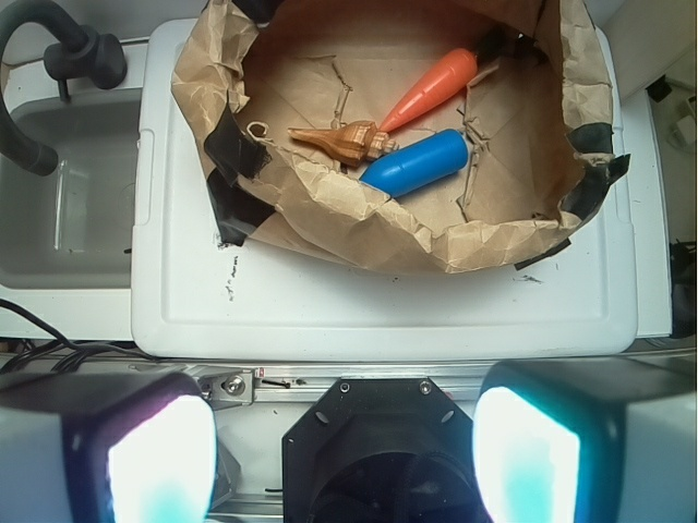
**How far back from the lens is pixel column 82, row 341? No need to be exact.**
Depth: 12 inches.

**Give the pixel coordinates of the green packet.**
I can't tell, because I don't see any green packet.

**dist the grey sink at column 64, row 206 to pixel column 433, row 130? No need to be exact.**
That's roughly 13 inches.

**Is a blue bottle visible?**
Yes.

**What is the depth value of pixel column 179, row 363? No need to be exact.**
About 11 inches.

